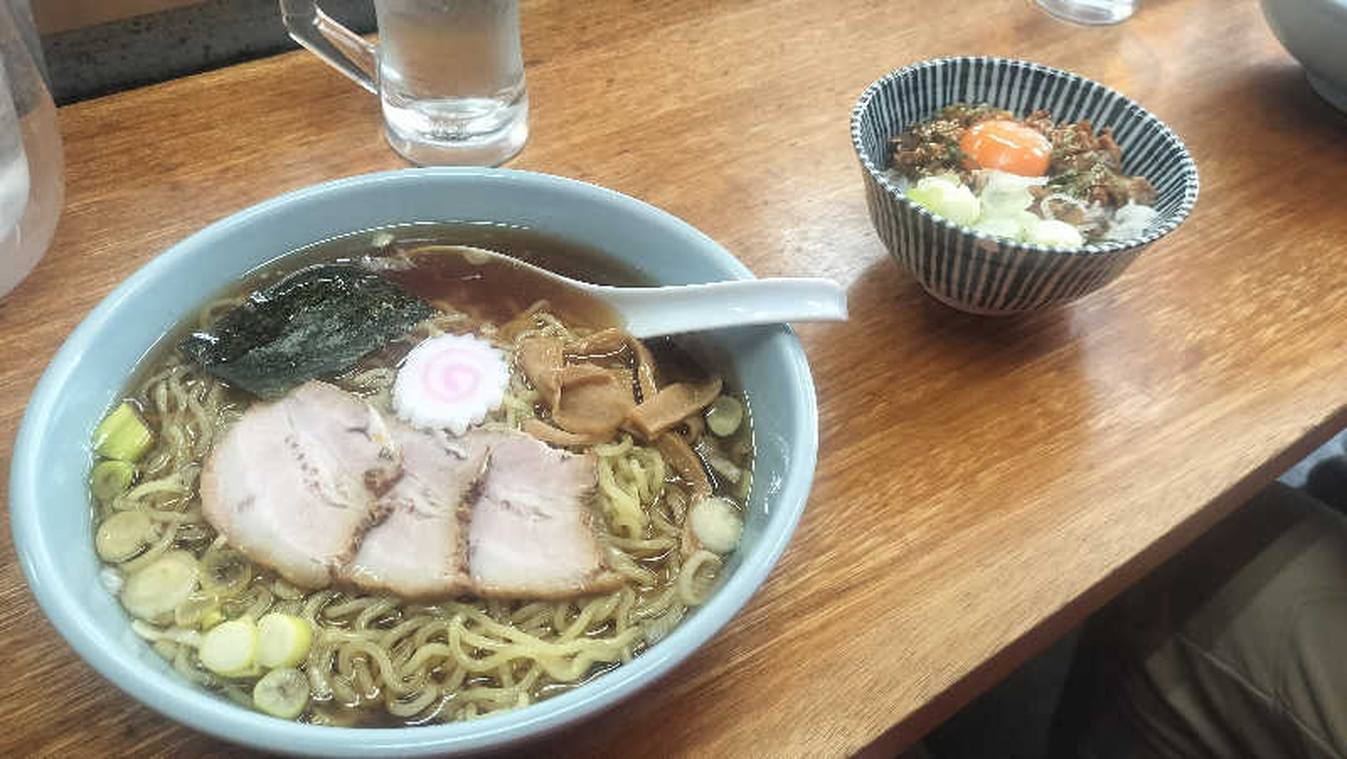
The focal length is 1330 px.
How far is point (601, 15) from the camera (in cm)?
60.3
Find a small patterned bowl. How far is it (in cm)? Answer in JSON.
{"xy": [990, 256], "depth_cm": 42.3}
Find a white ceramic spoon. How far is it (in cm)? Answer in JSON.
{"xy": [704, 300], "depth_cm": 39.6}
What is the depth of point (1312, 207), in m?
0.525
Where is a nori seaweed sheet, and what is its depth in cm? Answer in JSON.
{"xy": [303, 329], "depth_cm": 40.7}
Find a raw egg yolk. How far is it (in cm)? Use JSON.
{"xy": [1007, 148], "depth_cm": 48.3}
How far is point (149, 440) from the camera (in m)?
0.374
